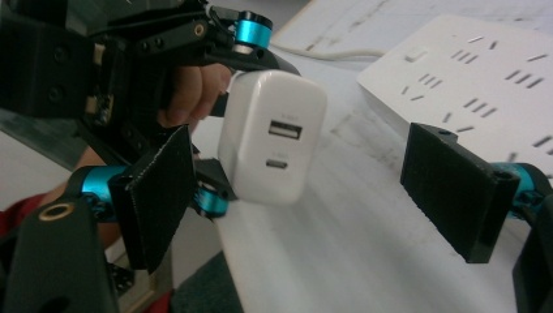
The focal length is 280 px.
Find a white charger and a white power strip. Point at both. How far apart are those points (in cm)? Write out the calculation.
White charger: at (277, 101), depth ≈ 12.2 cm
White power strip: at (462, 81), depth ≈ 17.2 cm
Difference in the image plane ≈ 11.6 cm
Depth difference = 17.2 − 12.2 = 5.0 cm
Straight-line distance = √(difference in the image plane² + depth difference²) = √(11.6² + 5.0²) = 12.6 cm
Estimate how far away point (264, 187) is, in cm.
13.1
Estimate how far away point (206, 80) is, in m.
0.186
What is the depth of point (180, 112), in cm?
17.8
